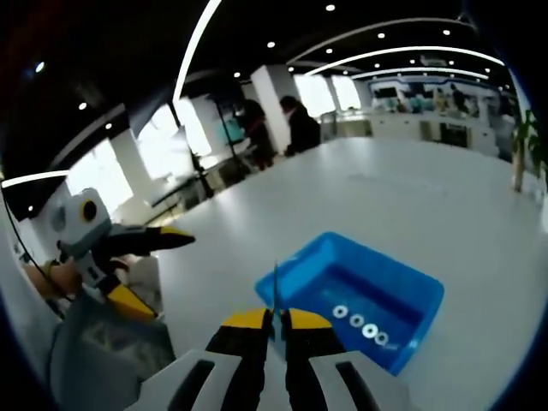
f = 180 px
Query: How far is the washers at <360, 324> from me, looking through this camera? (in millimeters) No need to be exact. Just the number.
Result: 160
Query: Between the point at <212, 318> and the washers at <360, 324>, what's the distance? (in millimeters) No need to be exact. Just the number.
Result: 200
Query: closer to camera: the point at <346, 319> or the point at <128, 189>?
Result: point at <346, 319>
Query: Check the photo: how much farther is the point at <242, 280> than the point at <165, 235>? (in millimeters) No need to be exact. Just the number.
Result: 85
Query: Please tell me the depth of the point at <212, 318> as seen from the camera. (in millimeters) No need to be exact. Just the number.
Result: 228
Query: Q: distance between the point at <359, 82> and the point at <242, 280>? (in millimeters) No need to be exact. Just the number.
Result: 6911
